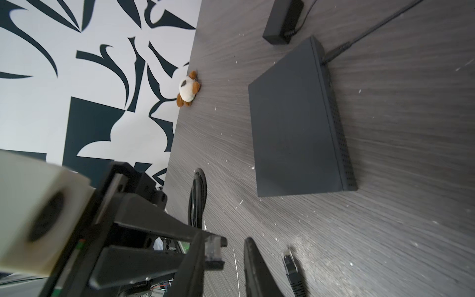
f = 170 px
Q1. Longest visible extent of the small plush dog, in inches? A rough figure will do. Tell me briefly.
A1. Roughly 4 inches.

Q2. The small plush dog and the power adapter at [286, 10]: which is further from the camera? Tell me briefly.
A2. The small plush dog.

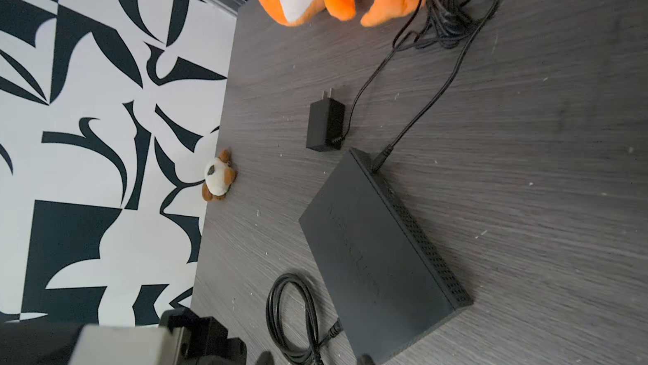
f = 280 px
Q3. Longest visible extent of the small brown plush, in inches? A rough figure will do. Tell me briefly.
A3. Roughly 4 inches.

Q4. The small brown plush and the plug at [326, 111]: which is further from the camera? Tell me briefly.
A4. The small brown plush.

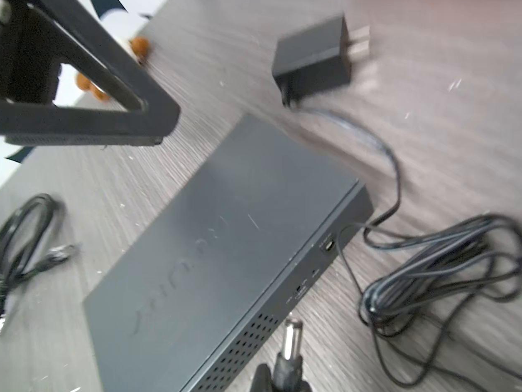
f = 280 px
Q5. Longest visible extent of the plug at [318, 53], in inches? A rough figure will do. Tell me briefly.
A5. Roughly 3 inches.

